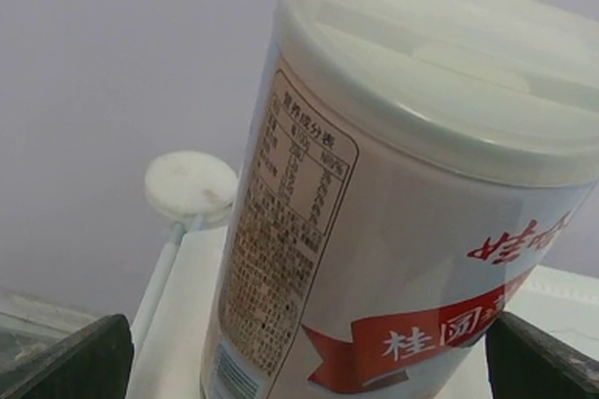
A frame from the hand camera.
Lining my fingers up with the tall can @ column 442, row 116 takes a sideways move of 2 cm to the right.
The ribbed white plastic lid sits 10 cm from the camera.
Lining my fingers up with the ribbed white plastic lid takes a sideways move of 3 cm to the right.
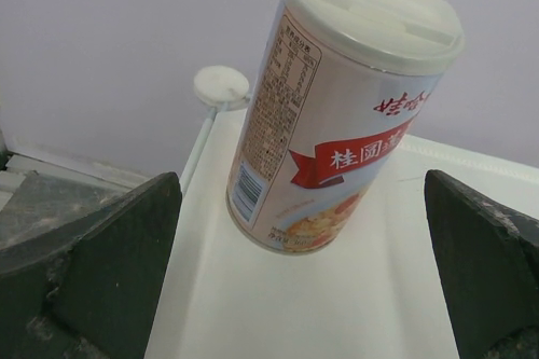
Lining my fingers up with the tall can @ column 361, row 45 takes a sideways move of 2 cm to the right.
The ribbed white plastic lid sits 14 cm from the camera.
